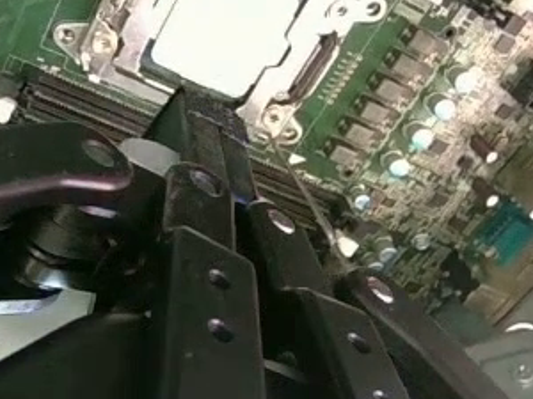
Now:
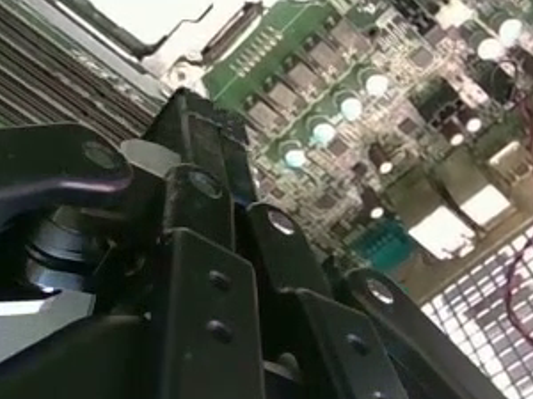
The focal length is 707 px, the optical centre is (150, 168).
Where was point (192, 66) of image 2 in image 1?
[282, 106]
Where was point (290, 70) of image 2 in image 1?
[377, 87]
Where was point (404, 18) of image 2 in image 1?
[479, 14]
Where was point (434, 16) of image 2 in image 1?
[509, 7]
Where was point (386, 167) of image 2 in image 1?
[492, 156]
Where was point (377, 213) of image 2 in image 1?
[493, 201]
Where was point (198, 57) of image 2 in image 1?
[285, 96]
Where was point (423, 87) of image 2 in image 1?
[512, 71]
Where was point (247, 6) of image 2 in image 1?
[323, 39]
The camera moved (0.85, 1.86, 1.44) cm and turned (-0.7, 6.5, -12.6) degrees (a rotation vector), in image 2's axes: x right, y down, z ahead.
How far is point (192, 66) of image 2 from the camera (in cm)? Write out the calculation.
Match in image 1: (282, 106)
Lens distortion: small
With the camera's turn undone = (282, 106) rotated by (0.7, -6.5, 12.6) degrees = (212, 120)
Shift in y = 120 − 66 = 54 px
Pixels from centre = 120 − 168 = -48 px
Depth = (focal length × move down − pixels from centre × move ahead) ÷ shift = (707 × 1.86 − (-48) × 1.44) ÷ 54 = (1315.02 − (-69.12)) ÷ 54 = 1384.14 ÷ 54 = 25.6 cm
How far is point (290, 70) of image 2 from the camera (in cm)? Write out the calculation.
Match in image 1: (377, 87)
Lens distortion: small
With the camera's turn undone = (377, 87) rotated by (0.7, -6.5, 12.6) degrees = (305, 122)
Shift in y = 122 − 70 = 52 px
Pixels from centre = 122 − 168 = -46 px
Depth = (focal length × move down − pixels from centre × move ahead) ÷ shift = (707 × 1.86 − (-46) × 1.44) ÷ 52 = (1315.02 − (-66.24)) ÷ 52 = 1381.26 ÷ 52 = 26.6 cm
